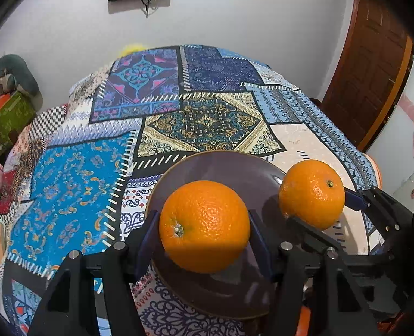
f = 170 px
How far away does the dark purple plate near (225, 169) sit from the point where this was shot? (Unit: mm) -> 205
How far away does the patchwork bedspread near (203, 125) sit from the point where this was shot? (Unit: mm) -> 289
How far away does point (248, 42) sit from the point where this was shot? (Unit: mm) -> 1056
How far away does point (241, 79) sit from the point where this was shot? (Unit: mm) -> 369
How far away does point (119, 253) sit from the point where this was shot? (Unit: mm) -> 64
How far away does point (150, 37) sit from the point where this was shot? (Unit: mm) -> 843
